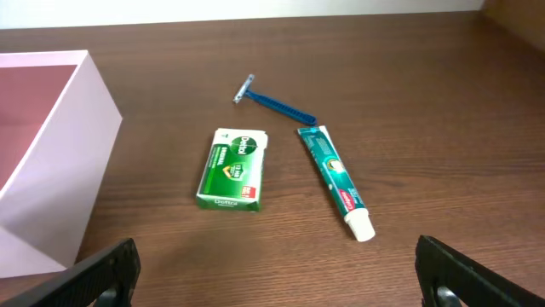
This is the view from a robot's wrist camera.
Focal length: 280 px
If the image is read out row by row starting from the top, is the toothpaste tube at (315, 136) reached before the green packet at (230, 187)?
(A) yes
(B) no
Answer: (A)
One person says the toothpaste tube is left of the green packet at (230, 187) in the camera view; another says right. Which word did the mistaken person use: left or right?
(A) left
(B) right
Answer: (A)
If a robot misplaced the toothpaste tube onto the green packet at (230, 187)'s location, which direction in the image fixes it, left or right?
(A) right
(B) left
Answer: (A)
